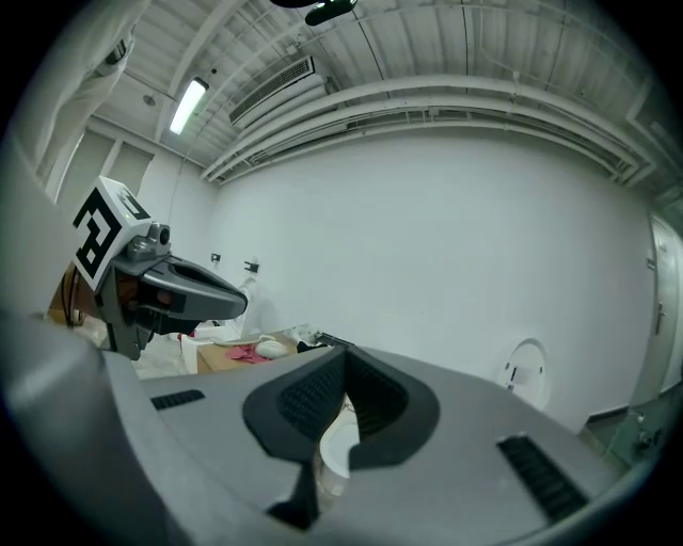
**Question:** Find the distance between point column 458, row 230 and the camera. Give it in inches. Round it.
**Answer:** About 36 inches.

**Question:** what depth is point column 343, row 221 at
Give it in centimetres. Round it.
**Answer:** About 129 centimetres.

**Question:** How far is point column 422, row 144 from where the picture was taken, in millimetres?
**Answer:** About 1097 millimetres.

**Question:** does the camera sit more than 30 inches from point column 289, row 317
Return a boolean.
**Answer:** True

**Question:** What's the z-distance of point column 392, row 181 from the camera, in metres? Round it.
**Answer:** About 1.17 metres.

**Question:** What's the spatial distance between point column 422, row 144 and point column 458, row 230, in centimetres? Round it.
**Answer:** About 84 centimetres.

